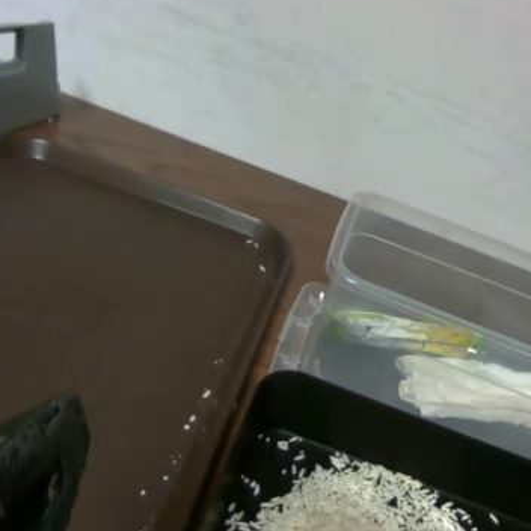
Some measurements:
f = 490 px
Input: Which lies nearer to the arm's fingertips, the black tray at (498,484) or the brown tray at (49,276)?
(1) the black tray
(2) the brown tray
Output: 1
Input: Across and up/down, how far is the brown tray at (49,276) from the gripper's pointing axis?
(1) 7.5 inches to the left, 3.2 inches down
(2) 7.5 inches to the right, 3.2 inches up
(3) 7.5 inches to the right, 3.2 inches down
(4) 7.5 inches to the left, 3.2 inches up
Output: 1
